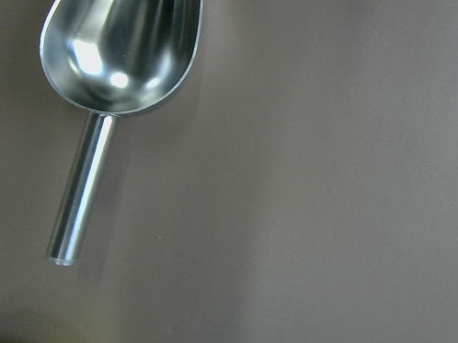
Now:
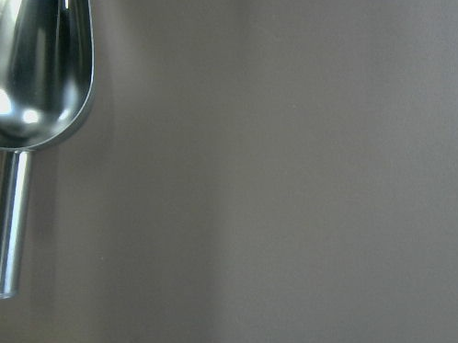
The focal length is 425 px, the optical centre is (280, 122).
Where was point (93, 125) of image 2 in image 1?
[179, 101]
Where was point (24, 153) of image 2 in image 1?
[109, 117]
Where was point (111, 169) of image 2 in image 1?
[190, 150]
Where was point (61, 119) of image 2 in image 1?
[153, 89]
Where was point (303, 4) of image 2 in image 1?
[422, 9]
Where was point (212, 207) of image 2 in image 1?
[289, 207]
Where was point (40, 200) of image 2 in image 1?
[112, 169]
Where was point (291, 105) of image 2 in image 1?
[391, 115]
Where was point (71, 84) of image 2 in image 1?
[167, 54]
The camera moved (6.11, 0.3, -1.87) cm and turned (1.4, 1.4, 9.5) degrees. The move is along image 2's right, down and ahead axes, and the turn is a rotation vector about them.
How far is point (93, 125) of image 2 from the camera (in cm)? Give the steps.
In image 1: (179, 101)
Lens distortion: small
With the camera's turn undone = (179, 101) rotated by (-1.4, -1.4, -9.5) degrees = (167, 129)
Shift in x = 167 - 93 = 74 px
Pixels from centre = 167 - 280 = -113 px
Depth = (focal length · move right - pixels from centre · move ahead) / shift = (425 · 6.11 - (-113) · (-1.87)) / 74 = (2596.75 - 211.31) / 74 = 2385.44 / 74 = 32.2 cm
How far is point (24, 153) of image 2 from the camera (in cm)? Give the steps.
In image 1: (109, 117)
Lens distortion: small
With the camera's turn undone = (109, 117) rotated by (-1.4, -1.4, -9.5) degrees = (99, 157)
Shift in x = 99 - 24 = 75 px
Pixels from centre = 99 - 280 = -181 px
Depth = (focal length · move right - pixels from centre · move ahead) / shift = (425 · 6.11 - (-181) · (-1.87)) / 75 = (2596.75 - 338.47) / 75 = 2258.28 / 75 = 30.1 cm
